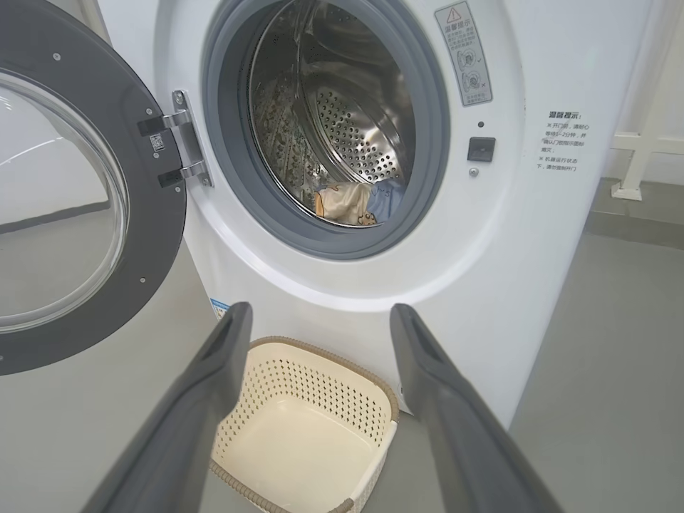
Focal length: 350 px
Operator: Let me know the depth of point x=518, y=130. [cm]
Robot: Approx. 32.3 cm
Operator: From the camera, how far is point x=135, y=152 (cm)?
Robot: Approx. 45.9 cm
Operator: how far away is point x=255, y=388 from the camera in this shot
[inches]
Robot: Approx. 24.7 in
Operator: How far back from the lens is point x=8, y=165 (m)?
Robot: Approx. 0.360 m
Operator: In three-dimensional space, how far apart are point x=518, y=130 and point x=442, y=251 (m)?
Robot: Approx. 0.149 m
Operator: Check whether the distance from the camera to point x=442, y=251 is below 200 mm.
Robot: No
